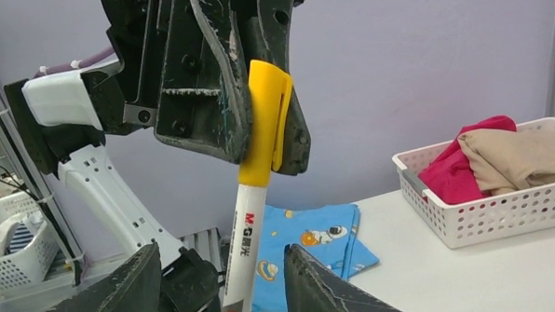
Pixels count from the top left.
(1) hand lined up w/ the marker near [270, 83] to within 0.03 m?
Solution: Nope.
(2) Estimate the camera's range to the marker near [270, 83]. Give it in m. Reply in plain English.
Solution: 0.131 m.
